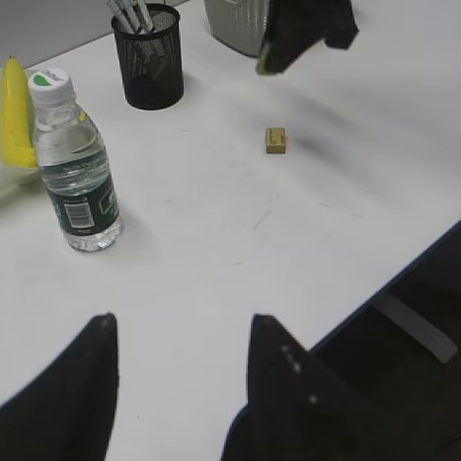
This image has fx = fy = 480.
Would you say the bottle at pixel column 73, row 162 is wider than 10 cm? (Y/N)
N
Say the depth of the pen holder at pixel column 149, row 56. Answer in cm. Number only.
56.8
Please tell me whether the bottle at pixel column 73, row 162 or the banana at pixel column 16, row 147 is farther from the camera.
banana
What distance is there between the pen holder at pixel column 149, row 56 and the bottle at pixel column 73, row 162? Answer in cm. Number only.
23.6
